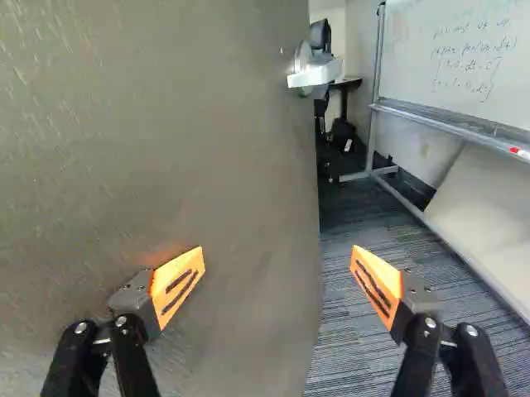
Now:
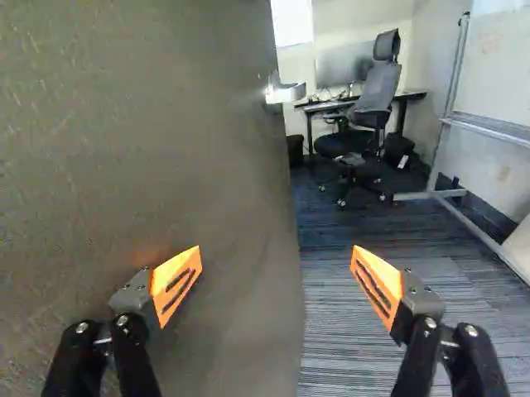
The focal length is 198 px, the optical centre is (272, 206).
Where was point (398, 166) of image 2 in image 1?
[344, 150]
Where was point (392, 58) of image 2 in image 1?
[325, 47]
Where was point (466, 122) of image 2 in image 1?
[390, 107]
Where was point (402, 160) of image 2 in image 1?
[347, 144]
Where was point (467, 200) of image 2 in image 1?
[399, 175]
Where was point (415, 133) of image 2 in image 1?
[356, 118]
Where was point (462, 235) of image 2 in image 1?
[395, 207]
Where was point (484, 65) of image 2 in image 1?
[399, 53]
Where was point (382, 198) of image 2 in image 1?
[330, 180]
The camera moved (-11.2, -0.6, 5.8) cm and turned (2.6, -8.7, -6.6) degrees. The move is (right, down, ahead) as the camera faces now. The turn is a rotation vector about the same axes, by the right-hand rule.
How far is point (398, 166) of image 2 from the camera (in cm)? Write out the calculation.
Match in image 1: (344, 150)
Lens distortion: small
With the camera's turn undone = (344, 150) rotated by (-2.6, 8.7, 6.6) degrees = (385, 167)
Shift in x = 385 - 398 = -13 px
Pixels from centre = 385 - 272 = 113 px
Depth = (focal length * move right - pixels from centre * move ahead) / shift = (198 * (-11.2) - 113 * 5.8) / (-13) = (-2217.6 - 655.4) / (-13) = -2873 / (-13) = 221.0 cm
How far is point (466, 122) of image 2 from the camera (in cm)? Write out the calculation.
Match in image 1: (390, 107)
Lens distortion: too large to triangulate
Depth by eye: about 111.7 cm
